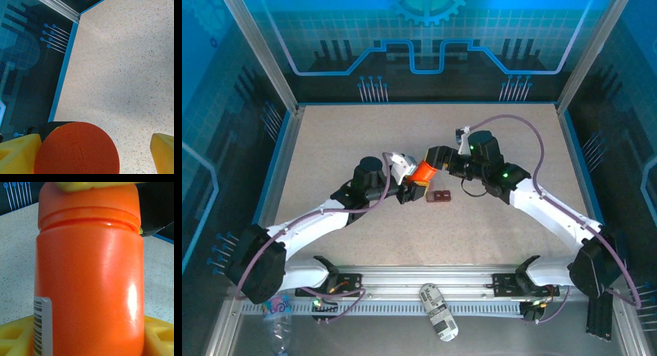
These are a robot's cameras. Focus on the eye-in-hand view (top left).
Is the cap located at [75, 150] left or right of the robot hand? left
